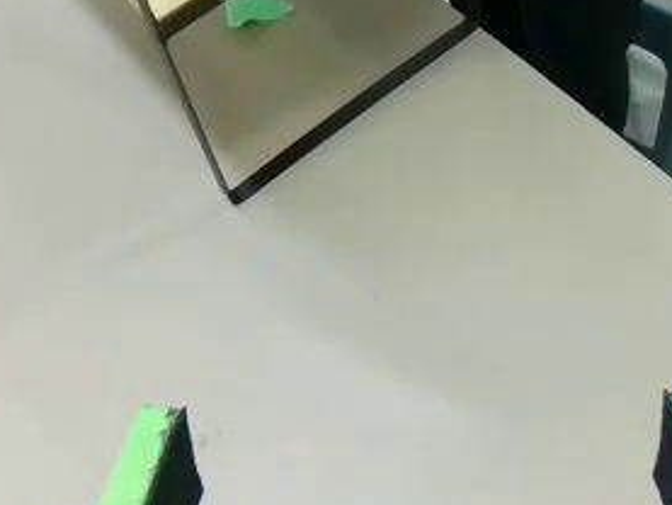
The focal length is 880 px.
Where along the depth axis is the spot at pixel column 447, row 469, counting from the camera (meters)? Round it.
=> Looks like 0.44 m.
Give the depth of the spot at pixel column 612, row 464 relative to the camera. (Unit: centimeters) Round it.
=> I'd estimate 43 cm.
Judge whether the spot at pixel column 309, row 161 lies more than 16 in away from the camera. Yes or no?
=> yes
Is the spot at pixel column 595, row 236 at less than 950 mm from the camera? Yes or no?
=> yes
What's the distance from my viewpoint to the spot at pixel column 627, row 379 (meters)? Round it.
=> It's roughly 0.45 m from the lens.
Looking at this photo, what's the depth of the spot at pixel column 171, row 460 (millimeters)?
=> Approximately 131 mm.
